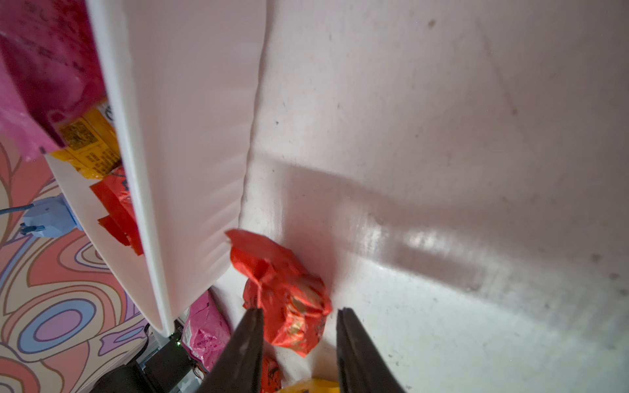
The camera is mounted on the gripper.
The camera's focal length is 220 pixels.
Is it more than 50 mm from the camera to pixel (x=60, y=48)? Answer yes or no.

yes

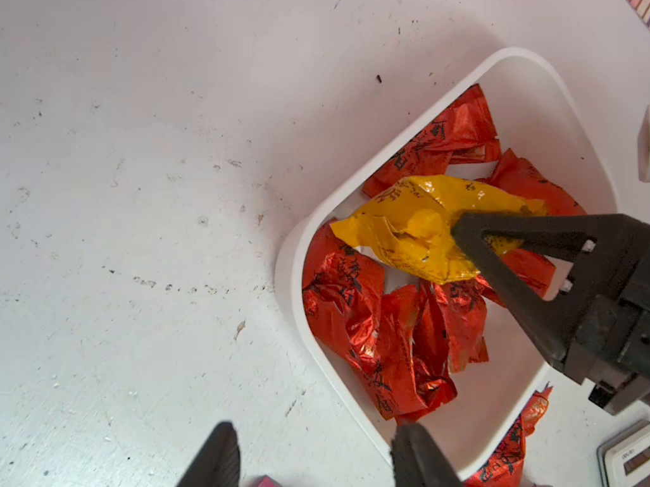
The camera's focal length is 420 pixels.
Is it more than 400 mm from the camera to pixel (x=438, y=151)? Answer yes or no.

no

